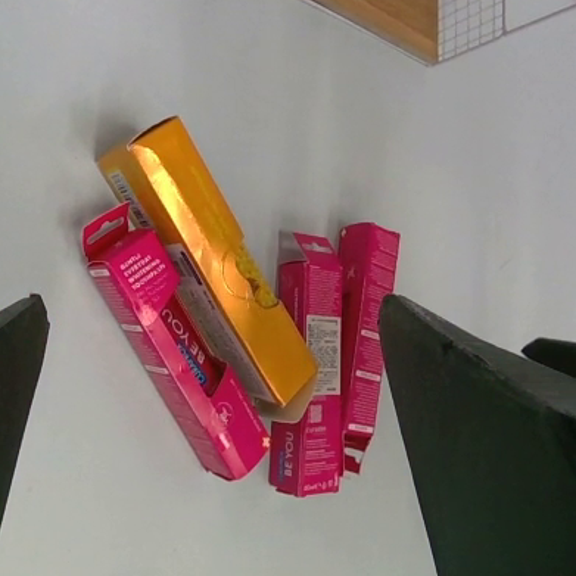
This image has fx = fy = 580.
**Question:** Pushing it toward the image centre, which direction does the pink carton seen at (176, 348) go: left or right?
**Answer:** Right.

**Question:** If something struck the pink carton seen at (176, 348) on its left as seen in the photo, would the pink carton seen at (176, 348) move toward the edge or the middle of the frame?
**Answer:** The middle.

